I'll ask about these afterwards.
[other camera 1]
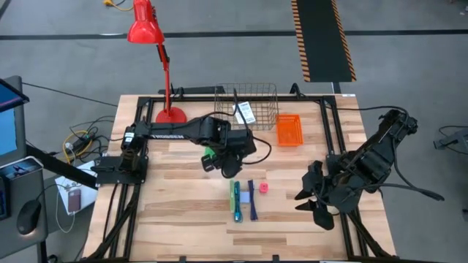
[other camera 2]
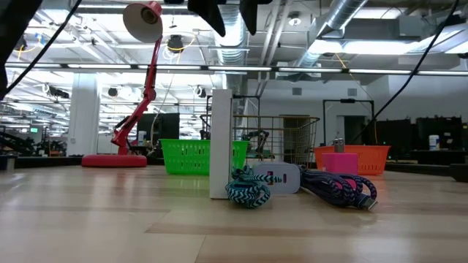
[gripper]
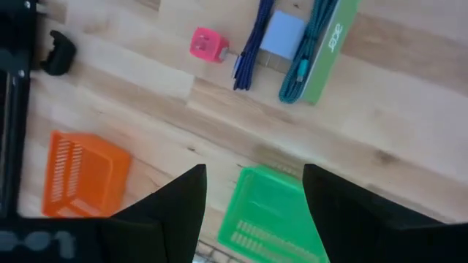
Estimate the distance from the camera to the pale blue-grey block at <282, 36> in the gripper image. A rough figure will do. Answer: 0.26m
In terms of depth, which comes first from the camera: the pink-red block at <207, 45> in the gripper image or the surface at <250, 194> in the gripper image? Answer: the pink-red block at <207, 45> in the gripper image
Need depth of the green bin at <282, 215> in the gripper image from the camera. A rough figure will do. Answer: 0.33m
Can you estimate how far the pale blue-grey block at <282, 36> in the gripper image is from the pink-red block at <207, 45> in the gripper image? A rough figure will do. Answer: 0.09m
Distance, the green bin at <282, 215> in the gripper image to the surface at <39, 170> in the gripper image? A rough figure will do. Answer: 0.46m
